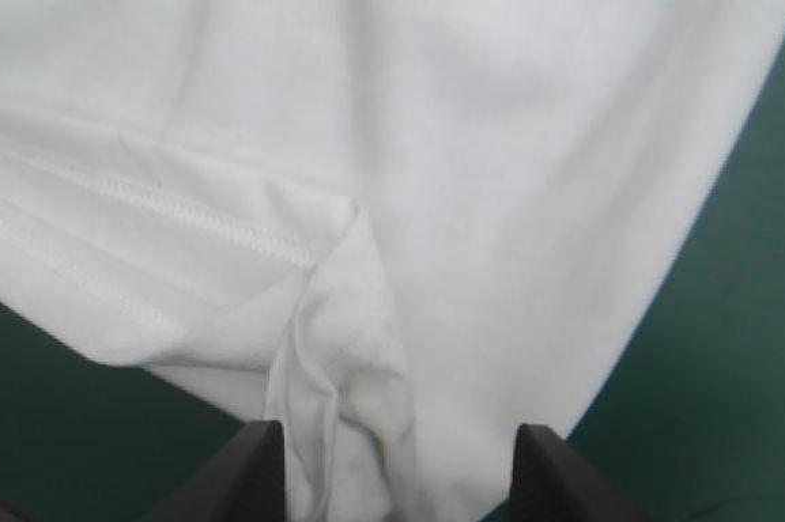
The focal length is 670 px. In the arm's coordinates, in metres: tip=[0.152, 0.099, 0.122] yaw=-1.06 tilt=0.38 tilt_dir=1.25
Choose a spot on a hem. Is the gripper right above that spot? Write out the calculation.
Hem: at (351, 435)
Spot straight below the gripper: (439, 414)
Offset right in the picture: about -0.020 m
Offset up in the picture: about -0.005 m
Picture right, in the arm's axes = (cos(yaw), sin(yaw)) = (cos(-1.06), sin(-1.06)) = (0.489, -0.872)
Picture up, in the arm's axes = (-sin(yaw), cos(yaw)) = (0.872, 0.489)
Move = offset right * picture right + offset up * picture up = -0.020 * (0.489, -0.872) + (-0.005) * (0.872, 0.489) = (-0.014, 0.015) m
Target = tip + move = (0.152, 0.099) + (-0.014, 0.015) = (0.138, 0.114) m
Length of the move = sqrt((-0.014)^2 + 0.015^2) = 0.021 m
Lined up (within 0.02 m)? 0.021 >= 0.02, so no
